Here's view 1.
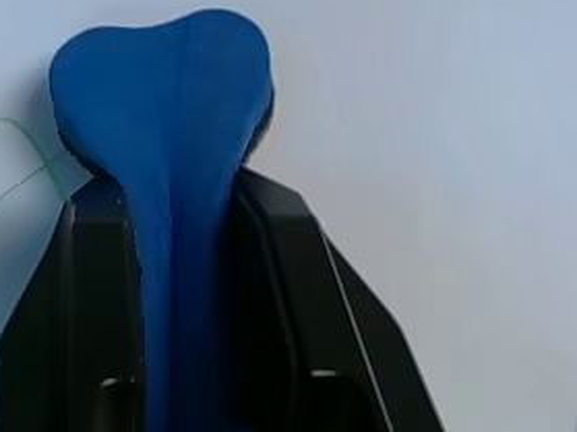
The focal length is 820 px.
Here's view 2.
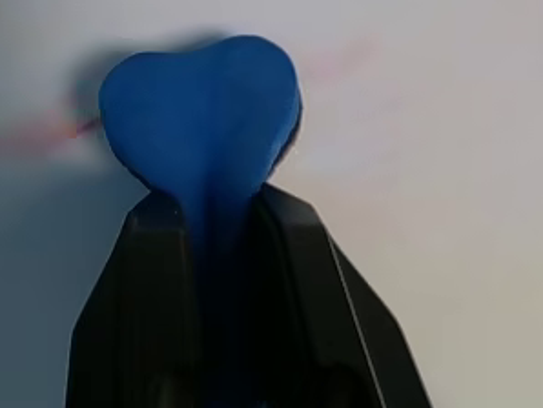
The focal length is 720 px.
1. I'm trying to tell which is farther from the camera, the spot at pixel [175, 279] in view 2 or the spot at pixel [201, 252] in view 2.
the spot at pixel [201, 252] in view 2
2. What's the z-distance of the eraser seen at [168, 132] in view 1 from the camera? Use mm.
139 mm
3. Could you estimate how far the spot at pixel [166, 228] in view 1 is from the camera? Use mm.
133 mm
